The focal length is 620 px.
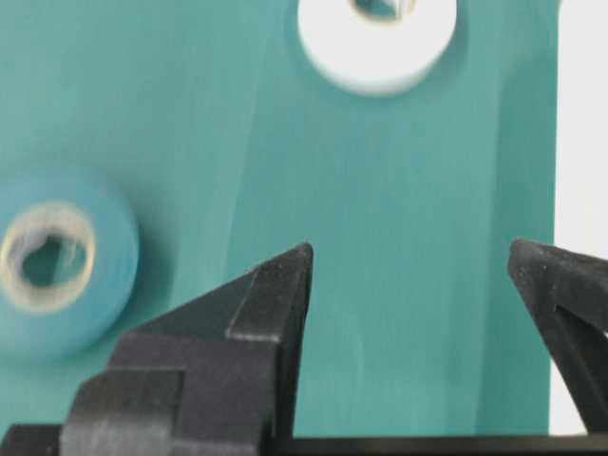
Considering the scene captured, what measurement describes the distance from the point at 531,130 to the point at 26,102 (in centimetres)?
24.6

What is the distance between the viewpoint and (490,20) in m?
0.325

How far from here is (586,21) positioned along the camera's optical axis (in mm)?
293

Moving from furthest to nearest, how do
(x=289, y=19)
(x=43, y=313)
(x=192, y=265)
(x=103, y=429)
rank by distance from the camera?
(x=289, y=19) > (x=192, y=265) > (x=43, y=313) > (x=103, y=429)

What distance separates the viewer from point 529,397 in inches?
10.82

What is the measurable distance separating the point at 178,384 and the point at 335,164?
0.738 ft

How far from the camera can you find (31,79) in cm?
29.1

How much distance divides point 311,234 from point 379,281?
38 mm

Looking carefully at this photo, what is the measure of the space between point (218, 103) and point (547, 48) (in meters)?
0.175

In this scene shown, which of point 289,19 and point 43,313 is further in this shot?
point 289,19

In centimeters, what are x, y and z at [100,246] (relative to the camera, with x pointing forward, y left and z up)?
(25.4, 8.3, -0.4)

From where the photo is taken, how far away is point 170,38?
0.994 feet

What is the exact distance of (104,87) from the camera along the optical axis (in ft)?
0.962

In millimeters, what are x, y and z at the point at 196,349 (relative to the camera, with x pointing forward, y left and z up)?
(87, 15, -16)

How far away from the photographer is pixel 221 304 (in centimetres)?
10.5

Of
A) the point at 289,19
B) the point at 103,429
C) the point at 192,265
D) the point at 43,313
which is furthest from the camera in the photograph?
the point at 289,19

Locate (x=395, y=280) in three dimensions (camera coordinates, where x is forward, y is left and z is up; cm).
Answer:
(28.3, -4.4, -2.0)

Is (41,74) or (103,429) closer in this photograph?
(103,429)

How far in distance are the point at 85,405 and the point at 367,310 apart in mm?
210

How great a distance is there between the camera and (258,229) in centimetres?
28.3

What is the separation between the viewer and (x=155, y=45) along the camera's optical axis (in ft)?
0.989

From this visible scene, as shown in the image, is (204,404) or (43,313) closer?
(204,404)

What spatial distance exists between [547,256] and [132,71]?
22.1 cm
